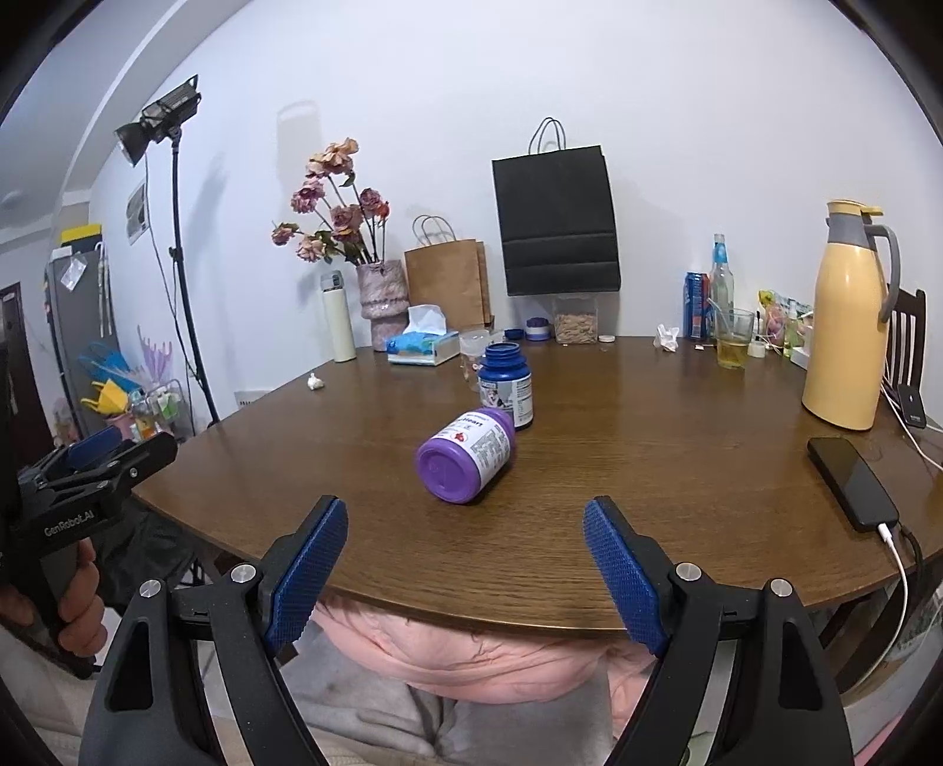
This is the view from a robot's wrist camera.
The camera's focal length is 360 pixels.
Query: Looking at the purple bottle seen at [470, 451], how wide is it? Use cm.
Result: approx. 6.0 cm
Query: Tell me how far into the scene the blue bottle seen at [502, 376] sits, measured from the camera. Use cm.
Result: approx. 40.8 cm
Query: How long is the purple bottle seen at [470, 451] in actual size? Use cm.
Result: approx. 10.1 cm
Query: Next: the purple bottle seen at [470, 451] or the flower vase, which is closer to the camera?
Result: the purple bottle
